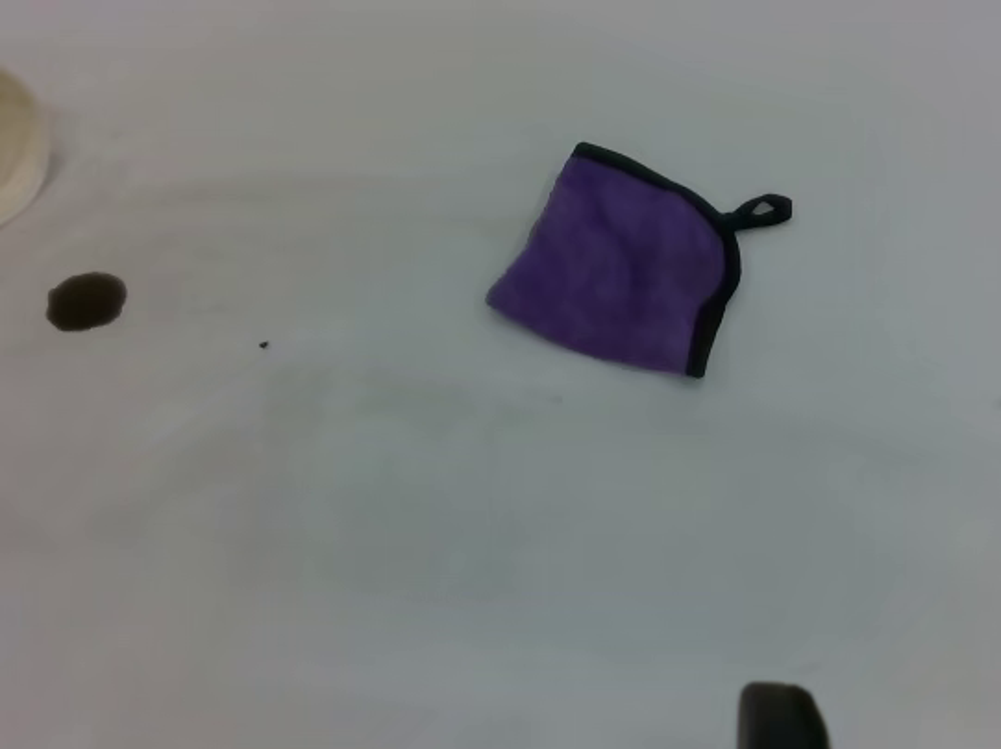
Input: Width of the stain at (87,300) please.
Output: roughly 3.9 cm
